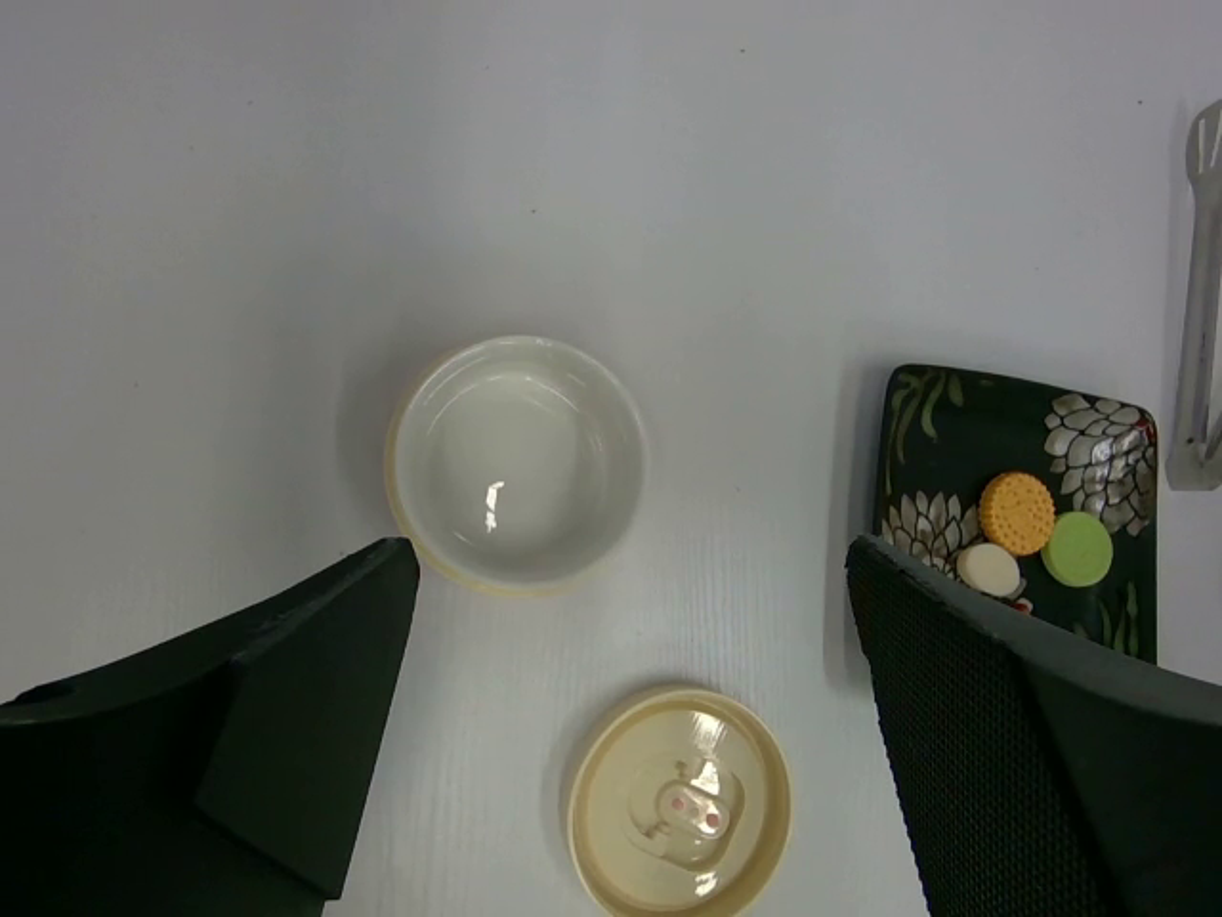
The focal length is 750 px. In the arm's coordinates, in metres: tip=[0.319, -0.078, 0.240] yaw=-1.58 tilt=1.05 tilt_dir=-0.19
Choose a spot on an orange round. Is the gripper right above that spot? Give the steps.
Orange round: at (1016, 505)
Spot straight below the gripper: (507, 566)
Offset right in the image ≈ 0.293 m
Offset up in the image ≈ 0.035 m
Image right, in the arm's axes = (cos(yaw), sin(yaw)) = (cos(-1.58), sin(-1.58)) = (-0.009, -1.000)
Image up, in the arm's axes = (-sin(yaw), cos(yaw)) = (1.000, -0.009)
Move = offset right × image right + offset up × image up = 0.293 × (-0.009, -1.000) + 0.035 × (1.000, -0.009) = (0.032, -0.293) m
New position = tip + move = (0.319, -0.078) + (0.032, -0.293) = (0.351, -0.371) m
Distance to move = √(0.032² + (-0.293)²) = 0.295 m
Lined up (within 0.02 m)? 0.295 ≥ 0.02, so no
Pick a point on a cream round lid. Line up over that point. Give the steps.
Cream round lid: at (680, 784)
Spot straight below the gripper: (507, 566)
Offset right in the image ≈ 0.093 m
Offset up in the image ≈ -0.107 m
Image right, in the arm's axes = (cos(yaw), sin(yaw)) = (cos(-1.58), sin(-1.58)) = (-0.009, -1.000)
Image up, in the arm's axes = (-sin(yaw), cos(yaw)) = (1.000, -0.009)
Move = offset right × image right + offset up × image up = 0.093 × (-0.009, -1.000) + (-0.107) × (1.000, -0.009) = (-0.108, -0.092) m
New position = tip + move = (0.319, -0.078) + (-0.108, -0.092) = (0.211, -0.170) m
Distance to move = √((-0.108)² + (-0.092)²) = 0.142 m
Lined up already (within 0.02 m)? 0.142 ≥ 0.02, so no
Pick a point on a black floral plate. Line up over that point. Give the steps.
Black floral plate: at (961, 428)
Spot straight below the gripper: (507, 566)
Offset right in the image ≈ 0.261 m
Offset up in the image ≈ 0.078 m
Image right, in the arm's axes = (cos(yaw), sin(yaw)) = (cos(-1.58), sin(-1.58)) = (-0.009, -1.000)
Image up, in the arm's axes = (-sin(yaw), cos(yaw)) = (1.000, -0.009)
Move = offset right × image right + offset up × image up = 0.261 × (-0.009, -1.000) + 0.078 × (1.000, -0.009) = (0.076, -0.262) m
New position = tip + move = (0.319, -0.078) + (0.076, -0.262) = (0.395, -0.340) m
Distance to move = √(0.076² + (-0.262)²) = 0.273 m
Lined up already (within 0.02 m)? 0.273 ≥ 0.02, so no
